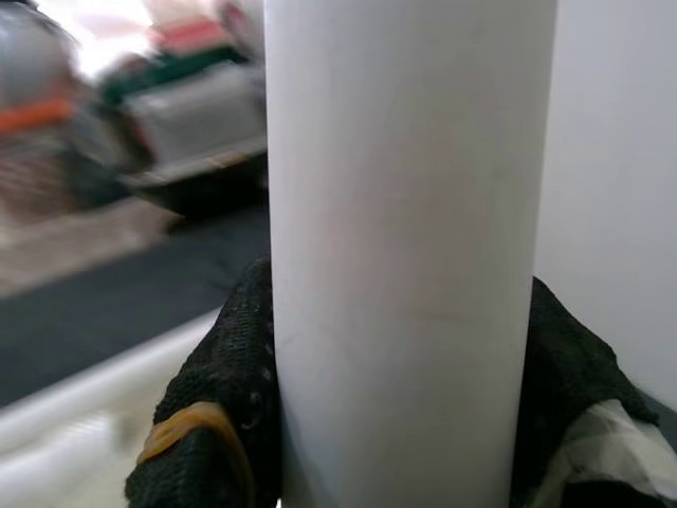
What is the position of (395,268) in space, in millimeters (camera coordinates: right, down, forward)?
(7, 3, 52)

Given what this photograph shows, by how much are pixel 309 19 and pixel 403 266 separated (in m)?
0.032

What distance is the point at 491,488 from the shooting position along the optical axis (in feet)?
0.197

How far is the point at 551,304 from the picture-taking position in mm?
70

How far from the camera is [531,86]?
0.054m

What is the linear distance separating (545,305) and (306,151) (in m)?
0.045

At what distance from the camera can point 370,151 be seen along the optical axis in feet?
0.168

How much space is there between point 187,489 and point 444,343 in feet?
0.119

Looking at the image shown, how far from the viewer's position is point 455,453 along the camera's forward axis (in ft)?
0.184

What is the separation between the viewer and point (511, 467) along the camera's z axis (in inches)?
2.49

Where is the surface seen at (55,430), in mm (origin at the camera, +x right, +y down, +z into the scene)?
(-165, 106, 247)

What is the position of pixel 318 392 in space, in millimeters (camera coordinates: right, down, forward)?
(-3, 19, 56)

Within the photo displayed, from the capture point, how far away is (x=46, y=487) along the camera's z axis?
0.767 feet

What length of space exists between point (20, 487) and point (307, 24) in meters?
0.296

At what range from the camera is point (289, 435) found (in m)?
0.060

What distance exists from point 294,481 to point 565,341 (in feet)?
0.144

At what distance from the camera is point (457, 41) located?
0.050 meters

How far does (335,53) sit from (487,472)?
0.192ft
